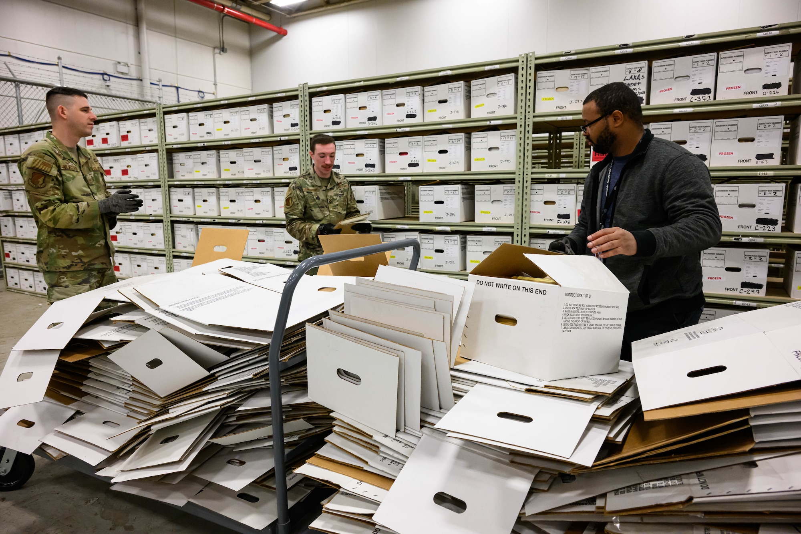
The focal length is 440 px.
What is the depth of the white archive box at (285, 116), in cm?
387.9
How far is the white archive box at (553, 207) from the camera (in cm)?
293.6
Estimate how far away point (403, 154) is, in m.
3.396
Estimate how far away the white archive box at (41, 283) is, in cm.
579.3
